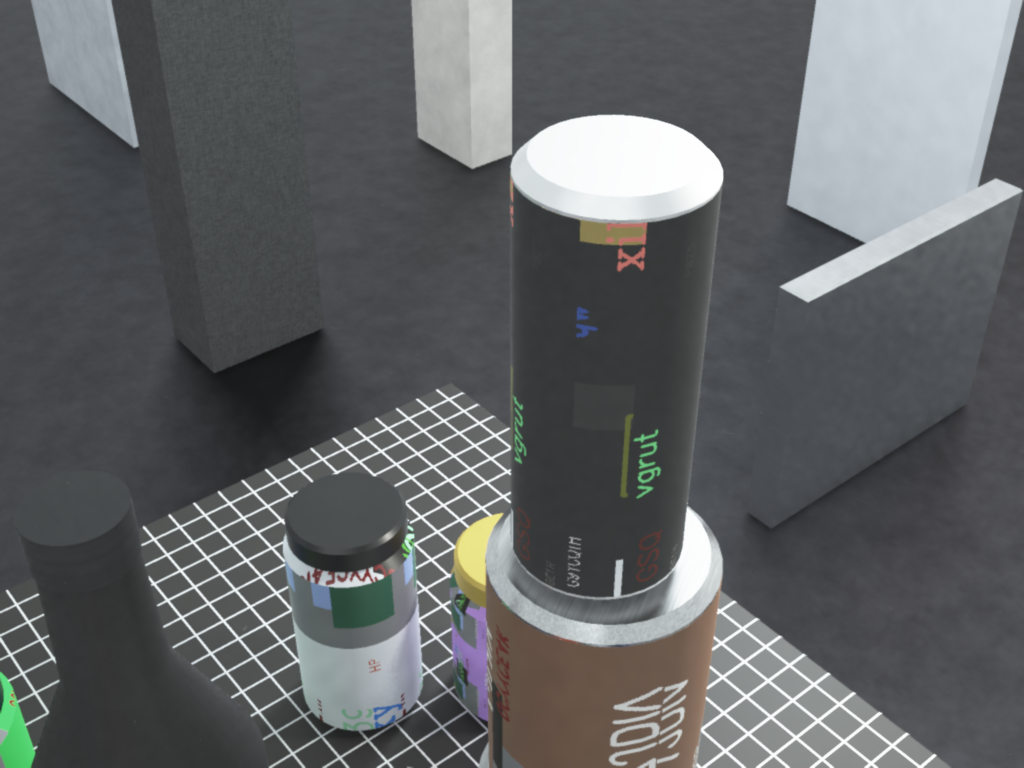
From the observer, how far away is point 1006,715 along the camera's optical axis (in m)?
1.756

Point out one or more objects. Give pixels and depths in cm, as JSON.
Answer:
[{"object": "jar", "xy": [354, 599], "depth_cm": 59.1}]

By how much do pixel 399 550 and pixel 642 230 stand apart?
1.082 feet

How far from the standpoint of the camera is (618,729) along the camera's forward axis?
39.4 centimetres

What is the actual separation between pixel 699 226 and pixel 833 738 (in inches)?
16.52

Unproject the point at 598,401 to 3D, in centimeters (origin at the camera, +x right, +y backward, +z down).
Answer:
(2.2, -33.2, 0.5)

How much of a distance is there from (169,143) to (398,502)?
1681mm

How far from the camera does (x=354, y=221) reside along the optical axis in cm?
286.6

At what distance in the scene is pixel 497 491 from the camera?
0.801 meters

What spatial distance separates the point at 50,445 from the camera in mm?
2228

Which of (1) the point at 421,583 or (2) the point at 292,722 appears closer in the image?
(2) the point at 292,722

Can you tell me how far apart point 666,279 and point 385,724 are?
402mm

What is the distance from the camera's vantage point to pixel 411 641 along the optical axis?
24.92 inches

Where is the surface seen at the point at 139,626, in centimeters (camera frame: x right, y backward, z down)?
(-10.4, -35.7, 6.8)

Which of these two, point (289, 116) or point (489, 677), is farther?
point (289, 116)

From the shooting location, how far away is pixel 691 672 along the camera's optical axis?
1.296 feet

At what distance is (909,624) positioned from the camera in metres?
1.891

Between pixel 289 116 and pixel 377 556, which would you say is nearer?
pixel 377 556
